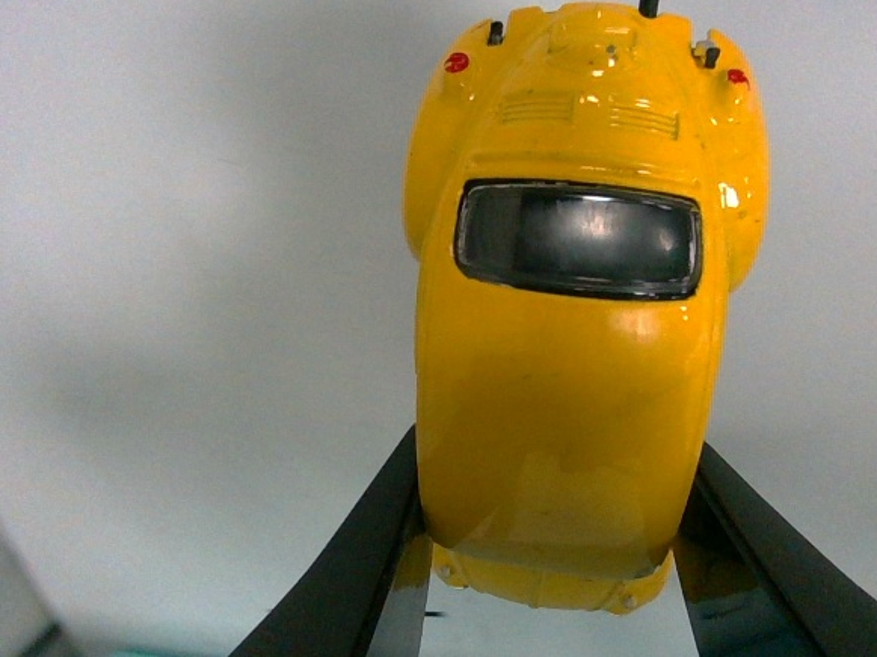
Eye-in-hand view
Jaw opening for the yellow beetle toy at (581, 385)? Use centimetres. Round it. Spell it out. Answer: Three centimetres.
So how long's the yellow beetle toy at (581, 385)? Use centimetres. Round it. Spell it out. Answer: Eight centimetres.
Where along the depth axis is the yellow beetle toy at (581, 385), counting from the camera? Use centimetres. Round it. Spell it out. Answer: Seven centimetres.
